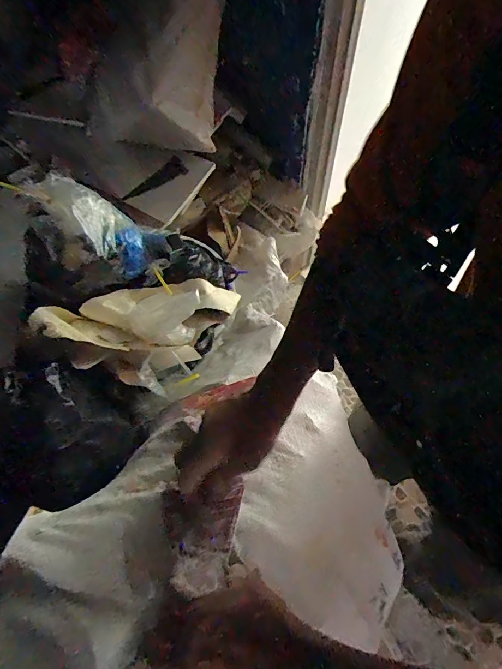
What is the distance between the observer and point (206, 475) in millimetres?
408

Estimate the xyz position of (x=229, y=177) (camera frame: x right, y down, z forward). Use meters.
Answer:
(-0.069, -0.514, 1.265)

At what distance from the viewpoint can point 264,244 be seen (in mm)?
1361

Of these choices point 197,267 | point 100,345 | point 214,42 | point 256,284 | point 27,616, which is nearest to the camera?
point 27,616

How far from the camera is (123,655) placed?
1.191 feet

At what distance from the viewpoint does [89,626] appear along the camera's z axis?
383 mm

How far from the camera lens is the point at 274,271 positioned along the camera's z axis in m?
1.259

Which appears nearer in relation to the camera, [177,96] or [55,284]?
[55,284]

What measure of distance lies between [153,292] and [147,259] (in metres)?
0.069

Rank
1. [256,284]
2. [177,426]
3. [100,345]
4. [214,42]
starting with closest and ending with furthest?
[177,426]
[100,345]
[214,42]
[256,284]

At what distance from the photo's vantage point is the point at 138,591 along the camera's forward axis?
40.2 centimetres

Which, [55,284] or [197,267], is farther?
[197,267]

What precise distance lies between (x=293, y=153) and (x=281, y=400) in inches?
45.14

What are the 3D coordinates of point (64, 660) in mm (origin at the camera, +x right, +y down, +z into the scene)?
(-176, 308, 365)

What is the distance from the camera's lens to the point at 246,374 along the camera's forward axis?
0.600 meters

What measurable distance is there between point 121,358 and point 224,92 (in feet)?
2.633

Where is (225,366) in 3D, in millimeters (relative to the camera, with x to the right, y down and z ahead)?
(-43, 54, 647)

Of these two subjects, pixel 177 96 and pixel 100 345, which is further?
pixel 177 96

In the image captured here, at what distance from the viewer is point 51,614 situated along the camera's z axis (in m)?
0.392

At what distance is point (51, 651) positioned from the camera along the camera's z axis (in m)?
0.370

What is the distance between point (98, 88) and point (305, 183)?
0.719 m

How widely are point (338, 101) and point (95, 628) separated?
1280 millimetres

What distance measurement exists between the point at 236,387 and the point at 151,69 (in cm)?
72.9
